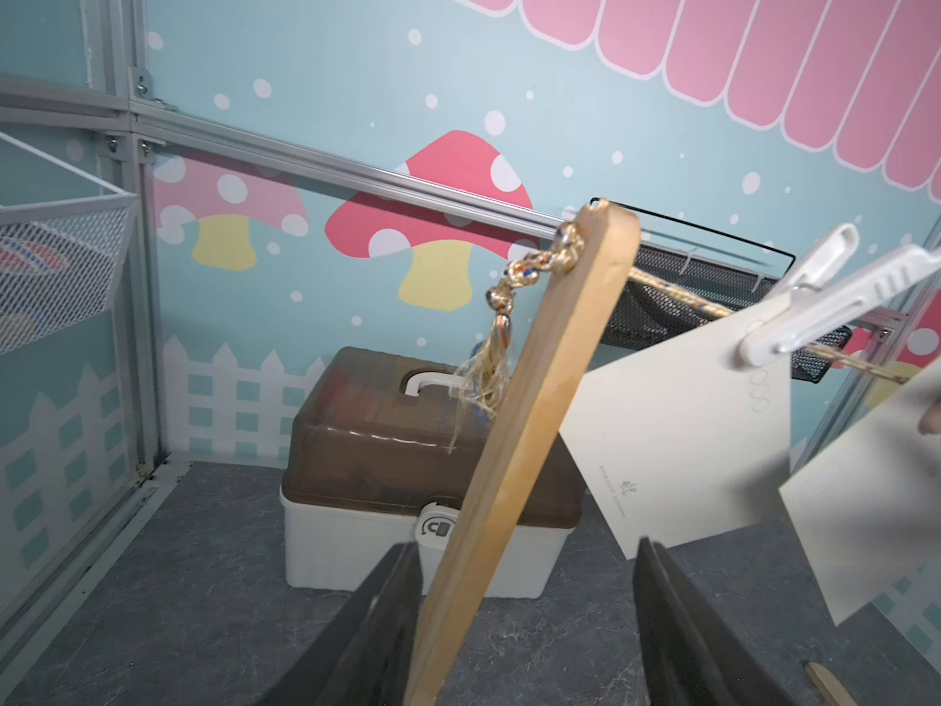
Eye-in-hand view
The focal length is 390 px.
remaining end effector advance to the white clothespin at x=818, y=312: 2.3 inches
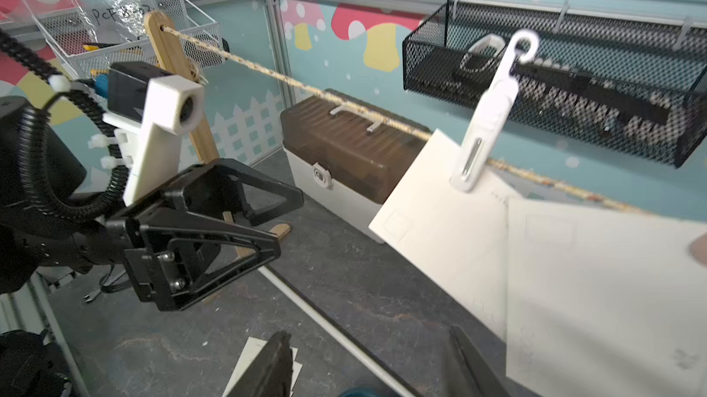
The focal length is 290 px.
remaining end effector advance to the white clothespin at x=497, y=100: 3.1 inches
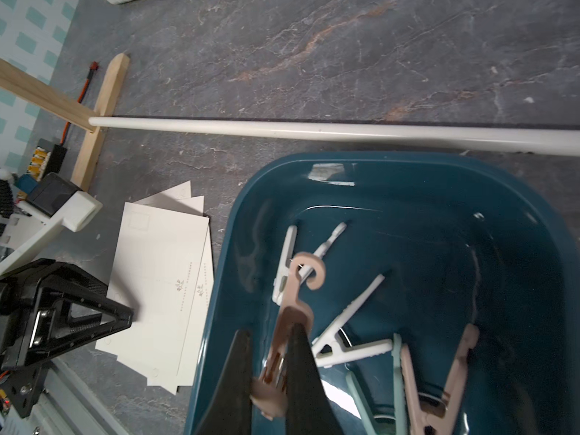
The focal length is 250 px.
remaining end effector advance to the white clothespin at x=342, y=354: 1.9 inches
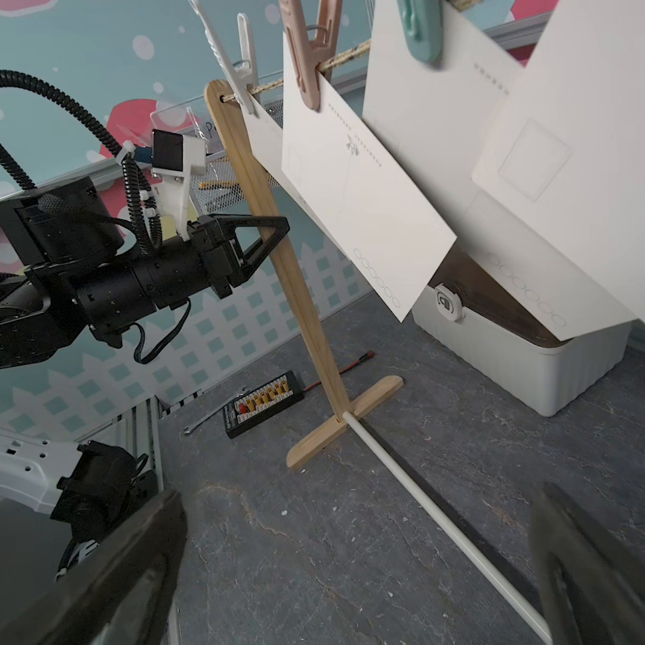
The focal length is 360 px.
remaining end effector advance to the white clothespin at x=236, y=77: 9.3 inches
